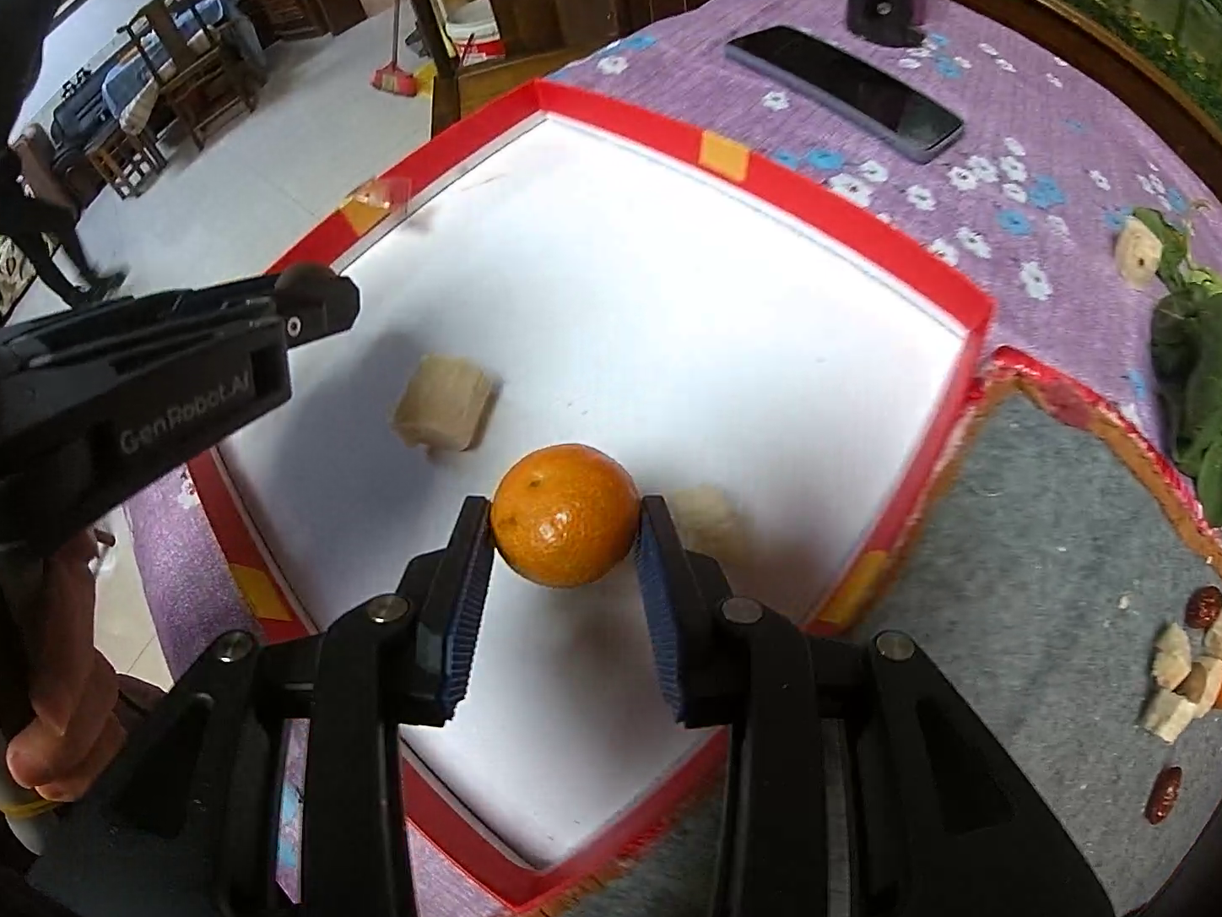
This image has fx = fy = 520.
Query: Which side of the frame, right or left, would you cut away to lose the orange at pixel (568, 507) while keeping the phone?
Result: left
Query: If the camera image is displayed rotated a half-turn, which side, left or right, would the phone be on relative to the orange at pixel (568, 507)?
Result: left
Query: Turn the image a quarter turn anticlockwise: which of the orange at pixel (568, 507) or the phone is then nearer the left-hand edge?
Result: the phone
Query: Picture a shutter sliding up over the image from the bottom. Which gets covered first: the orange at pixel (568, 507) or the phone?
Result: the orange
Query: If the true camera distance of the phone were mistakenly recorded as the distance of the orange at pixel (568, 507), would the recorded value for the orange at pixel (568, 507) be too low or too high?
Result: too high
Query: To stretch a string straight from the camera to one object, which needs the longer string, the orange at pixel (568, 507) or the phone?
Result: the phone
